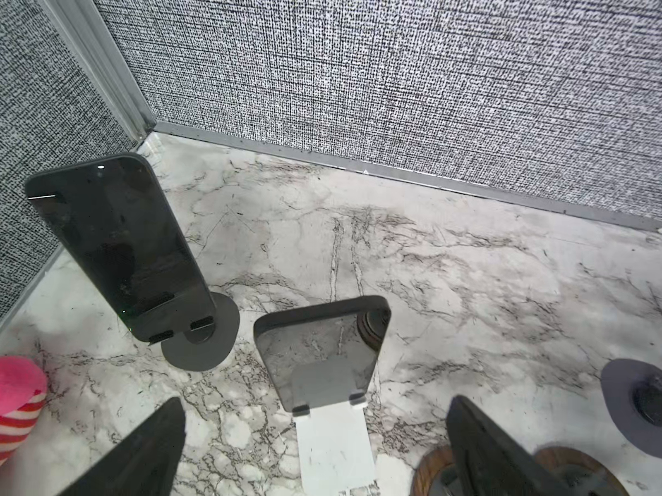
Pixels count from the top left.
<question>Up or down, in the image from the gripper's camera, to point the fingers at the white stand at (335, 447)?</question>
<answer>Move the hand down.</answer>
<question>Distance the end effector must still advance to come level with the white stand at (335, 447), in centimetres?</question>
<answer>9.2 centimeters or so.</answer>
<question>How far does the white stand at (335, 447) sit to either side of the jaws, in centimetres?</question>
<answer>2.1 centimeters to the right or so.</answer>
